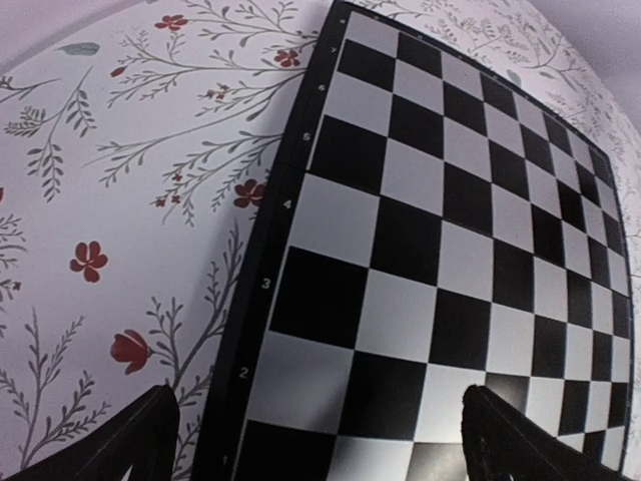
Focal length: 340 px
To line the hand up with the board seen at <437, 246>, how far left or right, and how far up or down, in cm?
Move the gripper 5.1 cm to the right and 2.3 cm up.
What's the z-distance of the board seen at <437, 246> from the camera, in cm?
Depth: 14.1 cm.
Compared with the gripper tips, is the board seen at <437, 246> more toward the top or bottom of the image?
The board seen at <437, 246> is closer to the top edge than the gripper tips.
